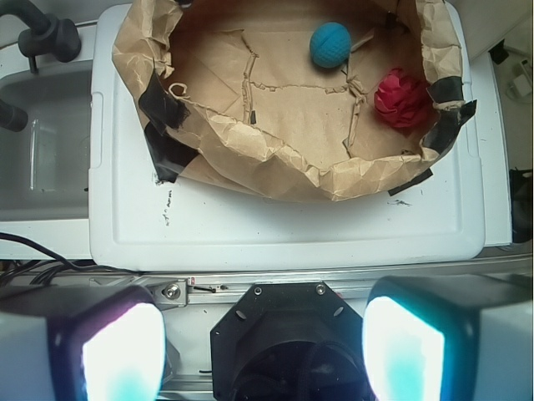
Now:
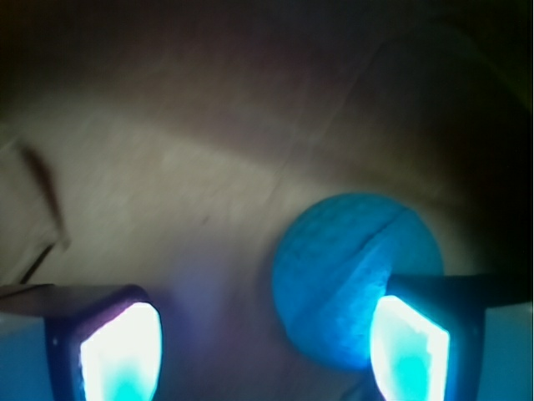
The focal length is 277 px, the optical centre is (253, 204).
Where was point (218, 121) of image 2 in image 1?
[281, 15]
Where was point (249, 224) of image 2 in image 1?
[299, 37]
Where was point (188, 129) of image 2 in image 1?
[275, 20]
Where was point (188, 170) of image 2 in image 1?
[279, 30]
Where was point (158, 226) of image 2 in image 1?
[277, 45]
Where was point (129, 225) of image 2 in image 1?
[270, 47]
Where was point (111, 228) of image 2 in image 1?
[266, 49]
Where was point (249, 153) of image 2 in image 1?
[292, 20]
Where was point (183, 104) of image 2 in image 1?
[271, 14]
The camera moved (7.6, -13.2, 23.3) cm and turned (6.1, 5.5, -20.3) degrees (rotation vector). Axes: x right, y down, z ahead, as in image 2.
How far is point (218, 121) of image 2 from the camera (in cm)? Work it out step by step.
Same point in image 1: (281, 15)
Lens distortion: too large to triangulate
Depth by eye ≈ 7.9 cm
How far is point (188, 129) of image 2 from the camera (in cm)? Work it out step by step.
Same point in image 1: (275, 20)
Lens distortion: too large to triangulate
Depth by eye ≈ 7.8 cm
